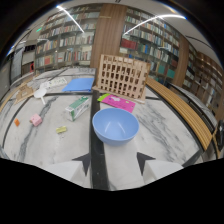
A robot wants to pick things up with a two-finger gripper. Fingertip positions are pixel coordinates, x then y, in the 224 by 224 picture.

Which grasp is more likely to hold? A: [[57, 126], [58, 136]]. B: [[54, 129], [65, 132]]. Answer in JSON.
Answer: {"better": "A", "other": "slips"}

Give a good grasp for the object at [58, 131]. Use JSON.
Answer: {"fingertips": [[54, 132], [68, 127]]}

